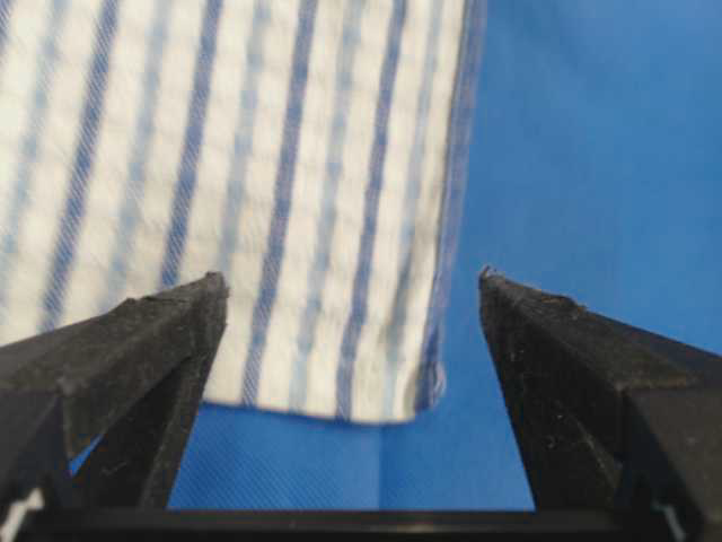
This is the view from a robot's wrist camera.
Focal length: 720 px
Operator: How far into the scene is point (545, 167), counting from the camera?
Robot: Point (545, 167) is at a depth of 9.7 in.
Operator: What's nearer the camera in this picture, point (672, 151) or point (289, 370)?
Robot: Point (672, 151) and point (289, 370) differ in depth, and the closer of them is point (289, 370).
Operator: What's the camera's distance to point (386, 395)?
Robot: From the lens, point (386, 395) is about 8.7 in away.
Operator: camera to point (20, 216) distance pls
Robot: The estimated depth of point (20, 216) from the camera is 7.6 in.
